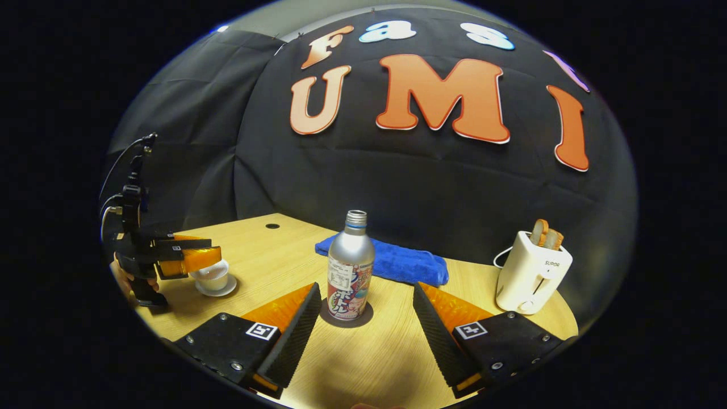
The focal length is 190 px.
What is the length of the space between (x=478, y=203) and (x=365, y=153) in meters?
0.106

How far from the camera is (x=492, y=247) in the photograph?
12.6cm

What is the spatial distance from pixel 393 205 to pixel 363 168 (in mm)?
45

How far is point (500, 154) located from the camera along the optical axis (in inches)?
3.98

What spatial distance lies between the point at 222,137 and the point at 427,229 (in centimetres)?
33.4

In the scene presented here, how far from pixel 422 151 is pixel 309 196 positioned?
13.2 centimetres

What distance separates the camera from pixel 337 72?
149 millimetres

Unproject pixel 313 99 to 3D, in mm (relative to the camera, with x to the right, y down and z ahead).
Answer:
(-59, -143, 169)

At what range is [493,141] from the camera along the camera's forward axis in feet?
0.326

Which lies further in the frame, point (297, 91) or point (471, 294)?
point (297, 91)

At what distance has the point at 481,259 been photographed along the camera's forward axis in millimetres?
135

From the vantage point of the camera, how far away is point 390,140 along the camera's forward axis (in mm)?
140

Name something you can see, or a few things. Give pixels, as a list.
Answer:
- coaster (347, 322)
- teacup (213, 278)

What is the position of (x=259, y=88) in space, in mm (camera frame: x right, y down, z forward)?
(-185, -240, 213)

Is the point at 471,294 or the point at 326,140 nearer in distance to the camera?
the point at 471,294

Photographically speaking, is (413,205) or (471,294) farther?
(413,205)

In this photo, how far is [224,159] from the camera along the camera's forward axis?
22.7cm

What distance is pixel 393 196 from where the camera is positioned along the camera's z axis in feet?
0.502
